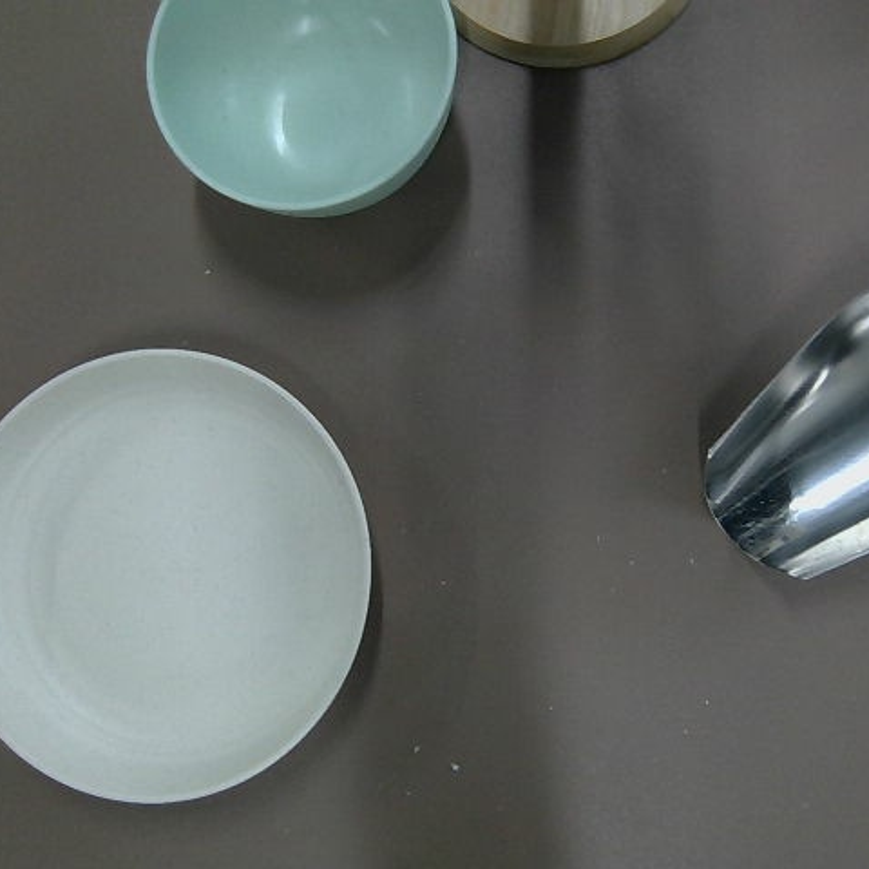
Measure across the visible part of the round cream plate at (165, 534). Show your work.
True size ≈ 20.3 cm
Opposite edges: (164, 350), (164, 801)
Size in pixels = 801 − 350 = 451 px
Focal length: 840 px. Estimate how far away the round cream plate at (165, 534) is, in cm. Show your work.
Depth = focal length × true size ÷ size in pixels = 840 × 20.3 ÷ 451 = 37.8 cm
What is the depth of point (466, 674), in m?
0.386
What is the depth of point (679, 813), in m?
0.374
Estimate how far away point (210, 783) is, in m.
0.373
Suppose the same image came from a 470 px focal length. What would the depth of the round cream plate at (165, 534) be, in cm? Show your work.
Depth = focal length × true size ÷ size in pixels = 470 × 20.3 ÷ 451 = 21.2 cm
